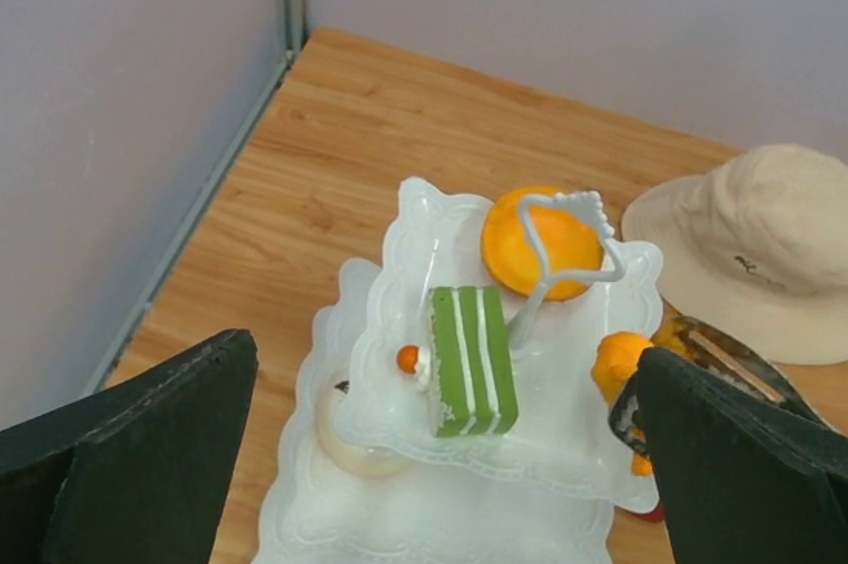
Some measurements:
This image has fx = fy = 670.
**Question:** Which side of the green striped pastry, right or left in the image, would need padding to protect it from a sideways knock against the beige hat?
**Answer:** Right.

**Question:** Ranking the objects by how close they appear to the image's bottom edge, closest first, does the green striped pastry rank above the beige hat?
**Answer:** Yes.

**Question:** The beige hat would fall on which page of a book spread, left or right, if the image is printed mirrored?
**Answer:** Left.

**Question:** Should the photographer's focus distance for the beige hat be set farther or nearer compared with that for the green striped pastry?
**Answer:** Farther.

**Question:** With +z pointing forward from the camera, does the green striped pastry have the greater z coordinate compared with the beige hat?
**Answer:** No.

